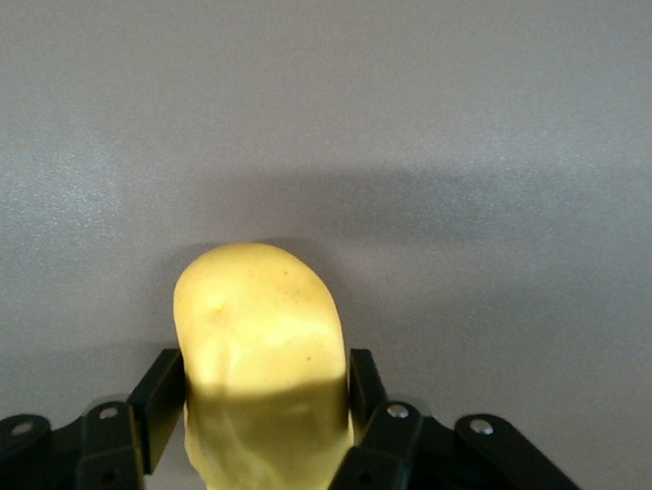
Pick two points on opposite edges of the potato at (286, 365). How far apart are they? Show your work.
Physical span ≈ 5.1 cm
Edge pixels: (187, 374), (345, 360)
Apparent span = √((345 − 187)² + (374 − 360)²) = 159 px
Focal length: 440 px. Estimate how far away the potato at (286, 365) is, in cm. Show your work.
Distance from the camera = focal length × physical span ÷ apparent span = 440 × 5.1 ÷ 159 = 14.1 cm
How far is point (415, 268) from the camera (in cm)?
18.0
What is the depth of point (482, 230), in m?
0.181
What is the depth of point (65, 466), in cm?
10.3
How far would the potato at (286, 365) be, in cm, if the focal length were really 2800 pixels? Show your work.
Distance from the camera = focal length × physical span ÷ apparent span = 2800 × 5.1 ÷ 159 = 89.8 cm
